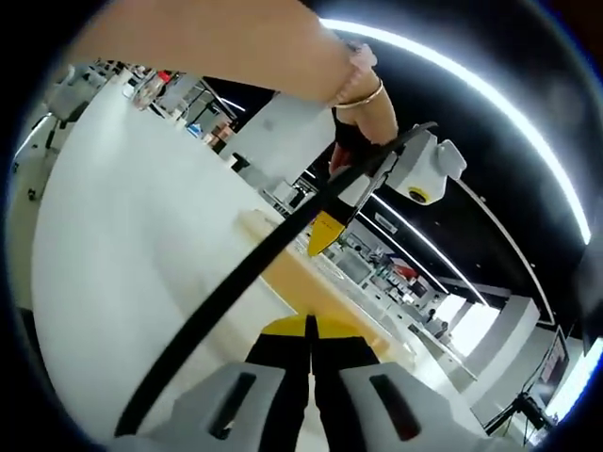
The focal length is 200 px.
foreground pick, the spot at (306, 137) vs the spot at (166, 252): the spot at (166, 252)
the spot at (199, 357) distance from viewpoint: 0.3 ft
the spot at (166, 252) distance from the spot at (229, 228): 0.6 ft
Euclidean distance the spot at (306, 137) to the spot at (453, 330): 20.0 ft
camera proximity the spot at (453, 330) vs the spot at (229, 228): the spot at (229, 228)
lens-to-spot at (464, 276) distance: 13.2 ft
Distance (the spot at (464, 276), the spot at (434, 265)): 3.1 ft
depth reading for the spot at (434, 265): 15.1 ft
